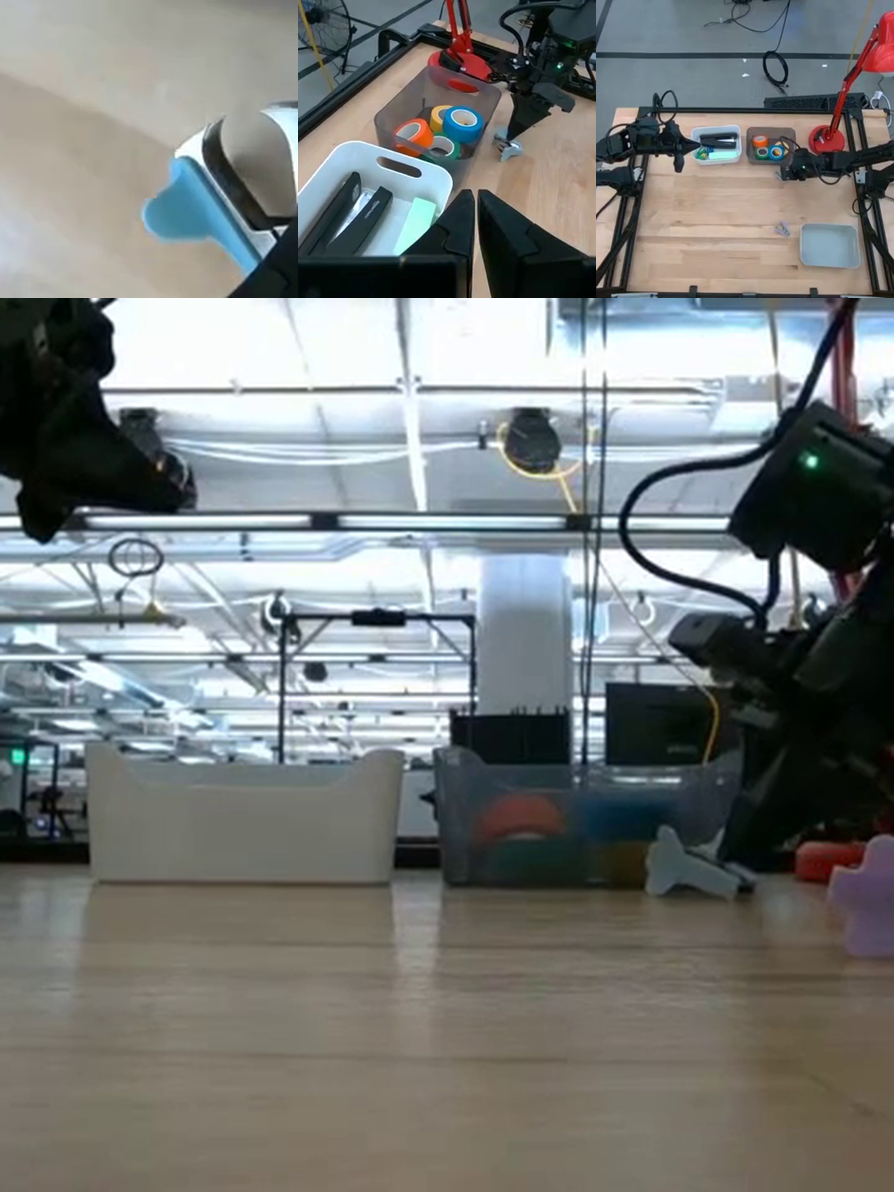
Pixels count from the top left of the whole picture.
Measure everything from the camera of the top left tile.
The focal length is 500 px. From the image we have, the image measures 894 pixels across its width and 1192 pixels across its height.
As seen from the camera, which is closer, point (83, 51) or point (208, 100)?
point (208, 100)

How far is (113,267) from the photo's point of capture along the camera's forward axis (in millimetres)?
189

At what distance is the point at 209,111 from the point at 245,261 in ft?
0.16

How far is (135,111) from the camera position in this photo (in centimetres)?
17.7

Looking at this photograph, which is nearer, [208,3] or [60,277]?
[208,3]

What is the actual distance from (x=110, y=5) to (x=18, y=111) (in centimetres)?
6.9

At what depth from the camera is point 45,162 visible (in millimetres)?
217

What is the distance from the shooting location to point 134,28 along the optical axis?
177 mm

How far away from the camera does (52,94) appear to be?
0.21 m

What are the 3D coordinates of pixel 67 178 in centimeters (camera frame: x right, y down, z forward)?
(-3.0, 1.1, 20.7)

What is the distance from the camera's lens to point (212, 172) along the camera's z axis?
0.14 m

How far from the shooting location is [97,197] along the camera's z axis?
0.19 metres

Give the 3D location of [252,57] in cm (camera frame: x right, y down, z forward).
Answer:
(3.0, -2.6, 14.0)

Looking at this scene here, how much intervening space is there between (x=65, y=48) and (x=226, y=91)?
0.08 m

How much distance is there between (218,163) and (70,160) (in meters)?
0.08

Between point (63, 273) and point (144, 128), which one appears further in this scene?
point (63, 273)

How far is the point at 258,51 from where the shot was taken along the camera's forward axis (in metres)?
0.14
